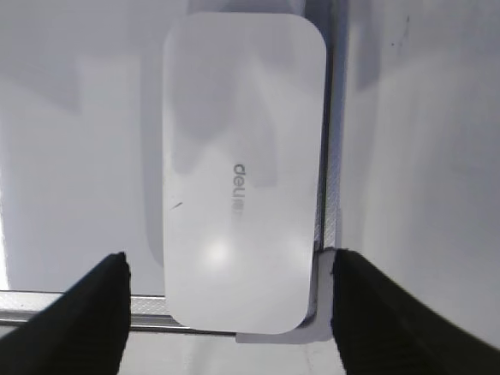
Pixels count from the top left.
Input: In the tool frame, what's the up-or-down component of the offset to the eraser at (240,171) from the tool axis?
Output: 1.3 cm up
Input: Lateral shift needed to align the end effector with the eraser at (240,171)?
Output: 0.5 cm right
Input: How far ahead of your fingertips is the eraser at (240,171), counting only the way the gripper faces?
Output: 5.0 cm
